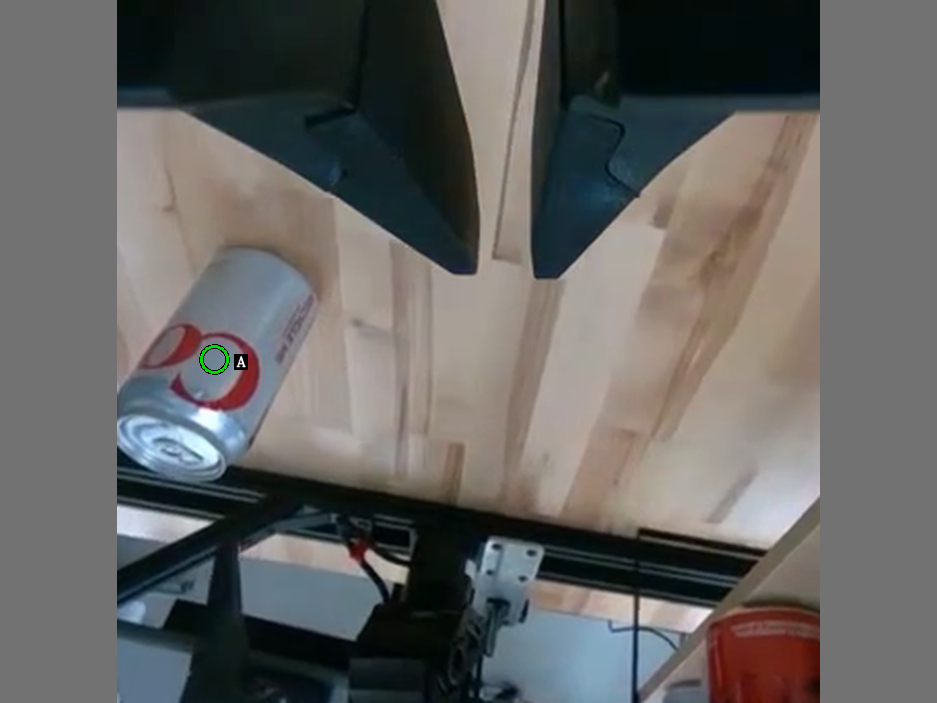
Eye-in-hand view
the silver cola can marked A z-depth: 330 millimetres
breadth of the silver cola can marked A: 64 millimetres
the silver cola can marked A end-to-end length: 132 millimetres
